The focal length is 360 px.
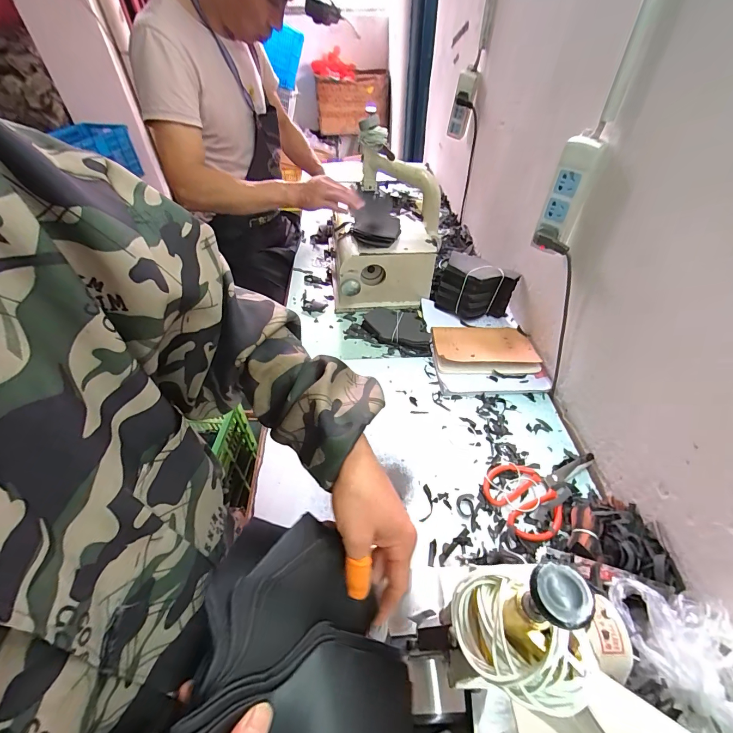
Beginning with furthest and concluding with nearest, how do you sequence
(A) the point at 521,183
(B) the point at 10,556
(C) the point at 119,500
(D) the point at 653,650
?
(A) the point at 521,183
(D) the point at 653,650
(C) the point at 119,500
(B) the point at 10,556

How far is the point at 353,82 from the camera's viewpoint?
2.123 m

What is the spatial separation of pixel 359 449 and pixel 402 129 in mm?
2509

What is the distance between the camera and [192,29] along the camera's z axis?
66.9 centimetres

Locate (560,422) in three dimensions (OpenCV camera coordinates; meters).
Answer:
(0.349, 0.100, 0.641)

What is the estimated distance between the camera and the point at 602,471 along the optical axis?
563 mm

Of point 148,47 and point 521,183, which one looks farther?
point 521,183

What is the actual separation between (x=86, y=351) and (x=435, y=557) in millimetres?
461

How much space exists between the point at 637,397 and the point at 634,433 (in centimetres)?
5.2

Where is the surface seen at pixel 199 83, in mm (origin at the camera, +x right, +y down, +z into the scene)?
(-325, -553, 694)

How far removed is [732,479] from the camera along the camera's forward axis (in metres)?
0.369

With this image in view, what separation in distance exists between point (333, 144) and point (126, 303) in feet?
9.017

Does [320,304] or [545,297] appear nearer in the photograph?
[545,297]

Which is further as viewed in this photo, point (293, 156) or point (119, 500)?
point (293, 156)

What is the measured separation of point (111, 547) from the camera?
22.8 centimetres

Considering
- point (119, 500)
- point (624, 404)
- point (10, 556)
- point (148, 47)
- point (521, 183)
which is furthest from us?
point (521, 183)

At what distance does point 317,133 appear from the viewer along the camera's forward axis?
8.142 feet

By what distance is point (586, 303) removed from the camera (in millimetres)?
610

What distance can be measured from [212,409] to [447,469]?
1.215ft

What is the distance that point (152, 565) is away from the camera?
0.253 m

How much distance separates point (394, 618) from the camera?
32.0 centimetres

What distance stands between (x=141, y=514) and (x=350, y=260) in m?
0.642

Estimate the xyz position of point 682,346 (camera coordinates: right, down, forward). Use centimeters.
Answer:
(40.9, -2.6, 46.2)
